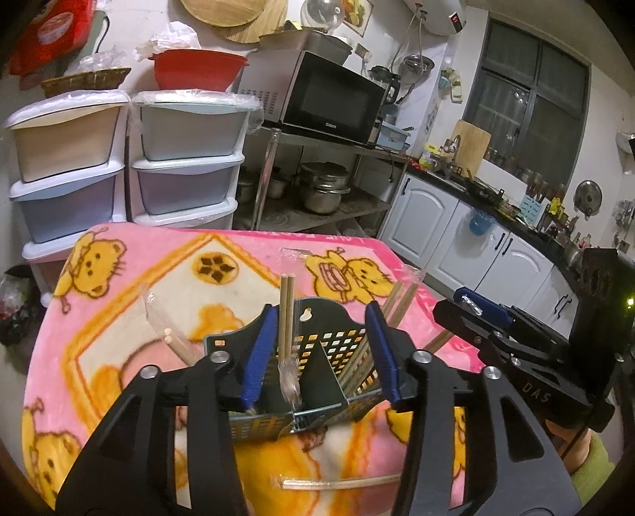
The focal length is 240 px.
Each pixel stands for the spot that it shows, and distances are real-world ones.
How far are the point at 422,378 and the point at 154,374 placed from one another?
90 mm

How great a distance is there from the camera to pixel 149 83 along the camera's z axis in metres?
0.514

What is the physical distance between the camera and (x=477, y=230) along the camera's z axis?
1279 millimetres

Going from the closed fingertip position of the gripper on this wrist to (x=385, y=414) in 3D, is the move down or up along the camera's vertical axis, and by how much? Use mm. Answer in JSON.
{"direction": "down", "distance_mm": 185}

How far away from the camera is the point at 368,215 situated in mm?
1729

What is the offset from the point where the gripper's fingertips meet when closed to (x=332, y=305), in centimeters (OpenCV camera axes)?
(1.4, 1.1, 8.0)

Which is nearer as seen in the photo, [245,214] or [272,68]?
[272,68]

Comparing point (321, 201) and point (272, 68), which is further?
point (321, 201)

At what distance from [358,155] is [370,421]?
1.757 m

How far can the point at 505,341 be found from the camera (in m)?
0.105

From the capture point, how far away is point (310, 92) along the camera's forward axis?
2.149 ft

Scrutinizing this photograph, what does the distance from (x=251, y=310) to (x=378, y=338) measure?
0.312 m

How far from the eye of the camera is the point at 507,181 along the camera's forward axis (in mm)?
1498

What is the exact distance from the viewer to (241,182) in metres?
0.948

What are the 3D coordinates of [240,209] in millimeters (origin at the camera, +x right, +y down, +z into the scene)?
(-296, -168, 912)

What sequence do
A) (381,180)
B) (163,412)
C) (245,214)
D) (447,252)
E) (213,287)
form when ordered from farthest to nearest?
(381,180) → (447,252) → (245,214) → (213,287) → (163,412)

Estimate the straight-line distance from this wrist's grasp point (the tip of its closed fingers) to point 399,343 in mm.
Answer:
55

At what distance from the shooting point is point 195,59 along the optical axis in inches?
15.64

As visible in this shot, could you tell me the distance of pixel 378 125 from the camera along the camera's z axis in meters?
1.043

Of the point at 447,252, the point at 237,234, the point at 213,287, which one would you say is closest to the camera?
the point at 213,287

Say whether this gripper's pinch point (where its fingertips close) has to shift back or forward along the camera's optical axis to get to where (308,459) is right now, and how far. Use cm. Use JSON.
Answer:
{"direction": "forward", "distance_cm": 7.0}

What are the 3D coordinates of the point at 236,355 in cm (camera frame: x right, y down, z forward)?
(-2.9, 3.7, 8.0)

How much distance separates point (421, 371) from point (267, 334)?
6.4 cm

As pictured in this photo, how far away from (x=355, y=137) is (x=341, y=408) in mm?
897

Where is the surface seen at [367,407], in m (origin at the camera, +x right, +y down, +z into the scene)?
(0.057, 0.173, 0.231)

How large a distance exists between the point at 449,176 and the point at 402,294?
1.862 m

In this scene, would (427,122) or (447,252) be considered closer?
(447,252)
